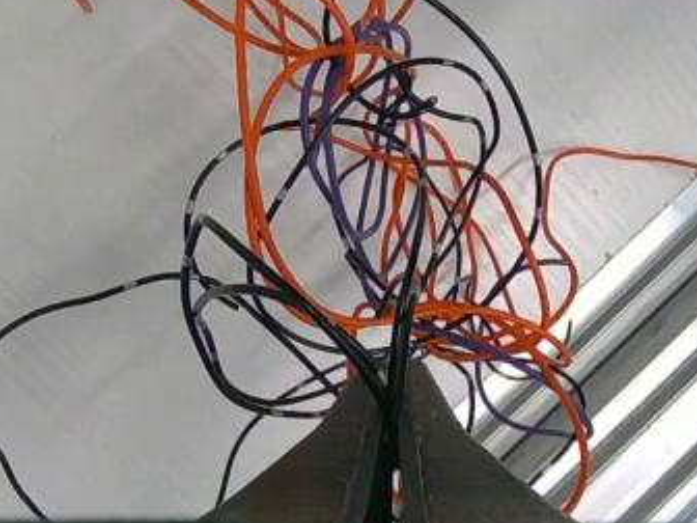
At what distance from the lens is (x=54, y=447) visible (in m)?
0.26

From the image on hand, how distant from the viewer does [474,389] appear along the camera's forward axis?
284 mm

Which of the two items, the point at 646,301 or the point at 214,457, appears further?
the point at 646,301

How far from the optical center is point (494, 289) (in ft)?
0.92

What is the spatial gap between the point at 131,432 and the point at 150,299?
0.04 meters

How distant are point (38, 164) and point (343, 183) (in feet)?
0.31

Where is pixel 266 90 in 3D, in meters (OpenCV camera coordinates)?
(-0.027, -0.053, 0.256)

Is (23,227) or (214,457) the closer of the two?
(23,227)

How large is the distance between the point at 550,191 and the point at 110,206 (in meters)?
0.15

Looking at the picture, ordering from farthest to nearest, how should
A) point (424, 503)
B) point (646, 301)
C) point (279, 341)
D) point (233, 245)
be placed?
point (646, 301) > point (279, 341) > point (233, 245) > point (424, 503)

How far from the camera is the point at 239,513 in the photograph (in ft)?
0.26

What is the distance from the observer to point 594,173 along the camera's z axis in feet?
0.92

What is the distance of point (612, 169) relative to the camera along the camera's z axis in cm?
28.1

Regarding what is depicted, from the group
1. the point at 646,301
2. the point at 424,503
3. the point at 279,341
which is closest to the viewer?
the point at 424,503

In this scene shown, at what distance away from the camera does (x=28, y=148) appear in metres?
0.25

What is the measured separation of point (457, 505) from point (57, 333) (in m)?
0.21

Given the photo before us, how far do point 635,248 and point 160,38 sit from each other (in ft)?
0.58

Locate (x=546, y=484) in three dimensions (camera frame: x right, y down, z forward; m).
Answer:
(0.072, 0.083, 0.292)

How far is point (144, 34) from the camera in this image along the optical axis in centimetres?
25.0

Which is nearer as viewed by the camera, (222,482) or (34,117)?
(34,117)

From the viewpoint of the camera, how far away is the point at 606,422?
0.29 meters

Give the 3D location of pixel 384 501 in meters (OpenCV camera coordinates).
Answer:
(0.004, 0.028, 0.091)

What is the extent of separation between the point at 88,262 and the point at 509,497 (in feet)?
0.67
